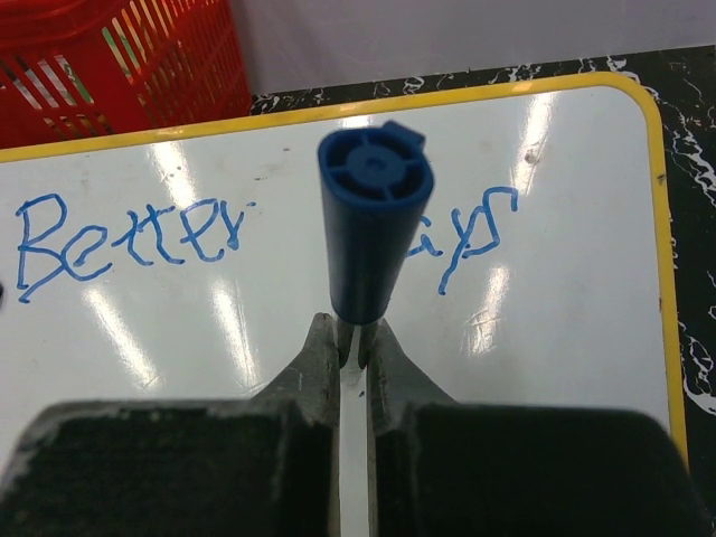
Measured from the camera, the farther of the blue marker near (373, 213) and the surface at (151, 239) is the surface at (151, 239).
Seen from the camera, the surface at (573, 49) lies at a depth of 56.2cm.
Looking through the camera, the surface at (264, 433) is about 4.0cm away.
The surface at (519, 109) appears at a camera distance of 18.6cm.
